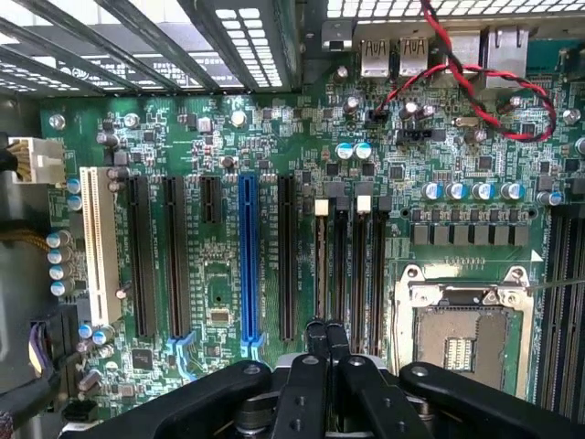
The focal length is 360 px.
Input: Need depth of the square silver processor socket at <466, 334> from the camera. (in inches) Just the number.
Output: 7.7
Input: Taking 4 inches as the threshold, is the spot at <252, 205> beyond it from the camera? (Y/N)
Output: Y
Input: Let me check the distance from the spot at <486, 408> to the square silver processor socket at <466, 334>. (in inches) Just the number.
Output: 4.9
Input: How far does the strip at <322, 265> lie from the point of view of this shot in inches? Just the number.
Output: 7.7
